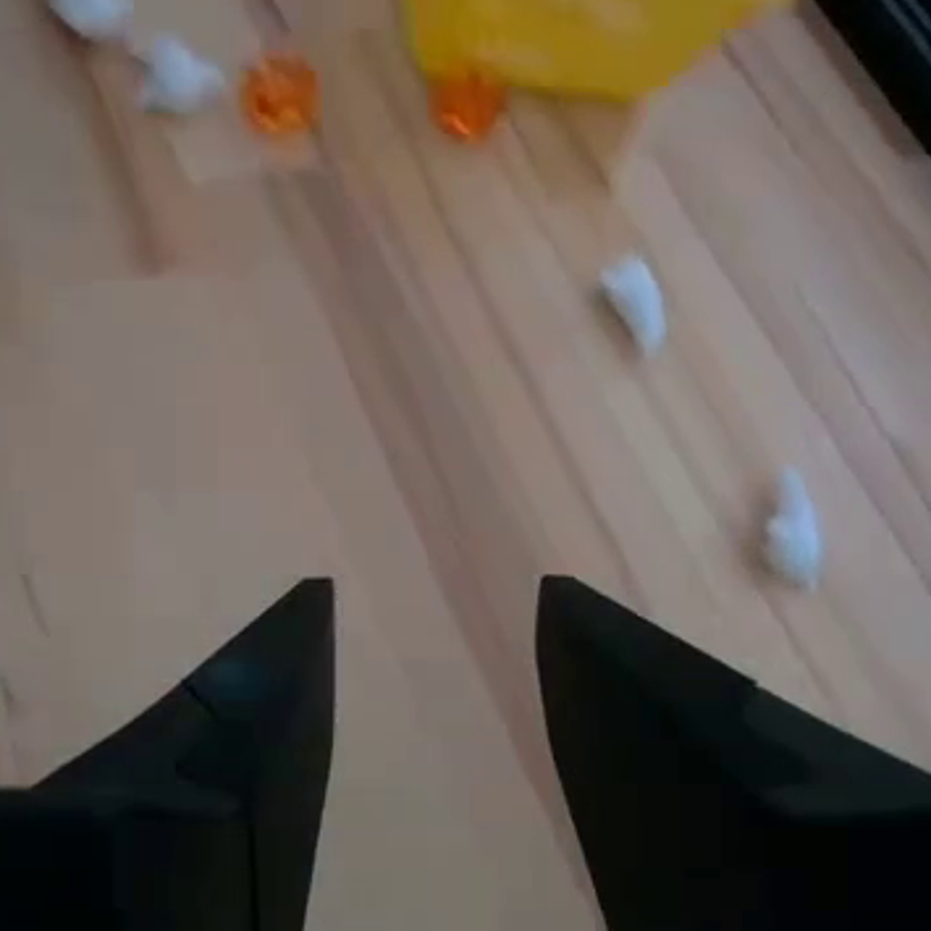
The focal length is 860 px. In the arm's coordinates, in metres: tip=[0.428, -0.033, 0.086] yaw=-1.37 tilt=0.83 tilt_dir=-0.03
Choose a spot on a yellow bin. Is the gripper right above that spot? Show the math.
Yellow bin: pixel (586, 40)
Where the gripper would land: (299, 716)
Error right in the image ≈ 0.078 m
Error up in the image ≈ 0.203 m
Image right, in the arm's axes = (cos(yaw), sin(yaw)) = (cos(-1.37), sin(-1.37)) = (0.199, -0.980)
Image up, in the arm's axes = (-sin(yaw), cos(yaw)) = (0.980, 0.199)
Move = error right × image right + error up × image up = 0.078 × (0.199, -0.980) + 0.203 × (0.980, 0.199) = (0.214, -0.036) m
Goal = tip + move = (0.428, -0.033) + (0.214, -0.036) = (0.642, -0.069) m
Distance to move = √(0.214² + (-0.036)²) = 0.217 m
Lined up (within 0.02 m)? 0.217 ≥ 0.02, so no
